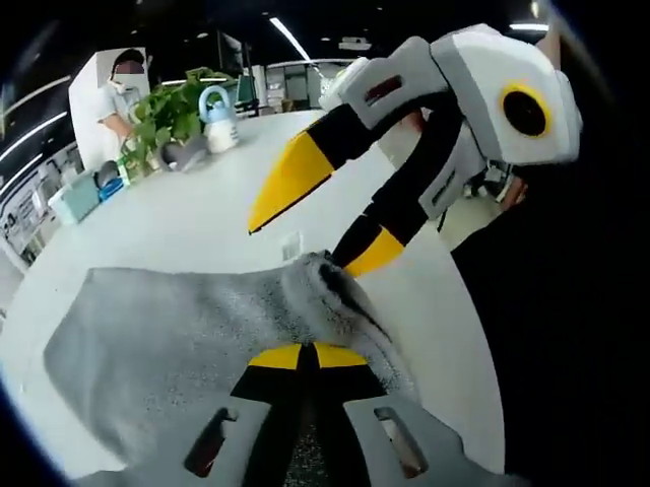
How far is the grey towel at pixel (173, 335) from where the picture was taken (m)? Answer: 0.124 m
How far is the potted plant at pixel (168, 117) from where the picture was taken (m)? Answer: 0.404 m
How far is the blue-handled bottle at pixel (218, 117) from where the picture was taken (m)? Answer: 0.477 m
How far is the white table at pixel (193, 218) from where the picture was taken (m)? Answer: 0.262 m
How far is pixel (340, 99) from where the picture was taken (m)? Answer: 0.081 m
How far is pixel (426, 249) from where the picture was taken (m)? Answer: 0.190 m
